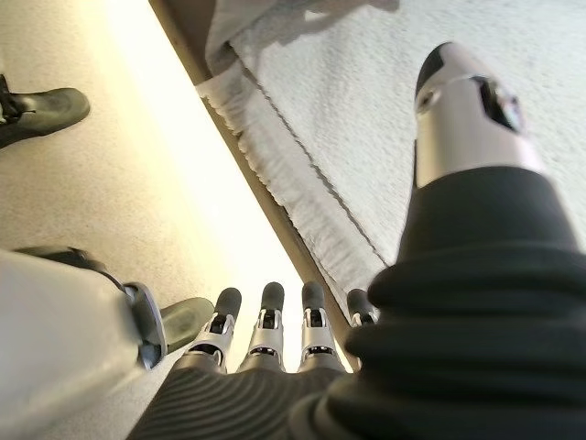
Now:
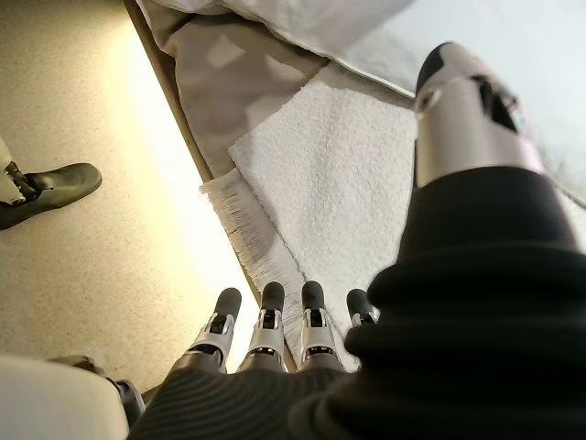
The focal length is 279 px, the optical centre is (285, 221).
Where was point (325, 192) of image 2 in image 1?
[337, 77]
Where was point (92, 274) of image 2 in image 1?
[89, 203]
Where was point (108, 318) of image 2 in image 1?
[113, 245]
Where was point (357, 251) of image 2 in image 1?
[374, 140]
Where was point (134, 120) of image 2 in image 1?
[111, 36]
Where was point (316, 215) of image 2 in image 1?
[327, 106]
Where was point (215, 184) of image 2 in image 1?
[211, 83]
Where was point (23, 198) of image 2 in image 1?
[3, 120]
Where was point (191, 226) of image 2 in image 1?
[189, 153]
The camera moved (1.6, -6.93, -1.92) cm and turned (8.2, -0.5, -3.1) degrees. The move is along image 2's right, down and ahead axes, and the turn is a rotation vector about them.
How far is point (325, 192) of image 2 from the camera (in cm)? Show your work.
Same point in image 1: (337, 77)
Lens distortion: small
Corrected for the turn = (337, 77) rotated by (-8.2, 0.5, 3.1) degrees = (343, 127)
Parallax in y = 127 − 192 = -65 px
Pixels from centre = 127 − 221 = -94 px
Depth = (focal length × move down − pixels from centre × move ahead) / parallax = (279 × (-6.93) − (-94) × (-1.92)) / (-65) = (-1933.47 − 180.48) / (-65) = -2113.95 / (-65) = 32.5 cm
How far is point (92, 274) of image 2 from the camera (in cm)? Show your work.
Same point in image 1: (89, 203)
Lens distortion: small
Corrected for the turn = (89, 203) rotated by (-8.2, 0.5, 3.1) degrees = (93, 233)
Parallax in y = 233 − 274 = -41 px
Pixels from centre = 233 − 221 = 12 px
Depth = (focal length × move down − pixels from centre × move ahead) / parallax = (279 × (-6.93) − 12 × (-1.92)) / (-41) = (-1933.47 − (-23.04)) / (-41) = -1910.43 / (-41) = 46.6 cm
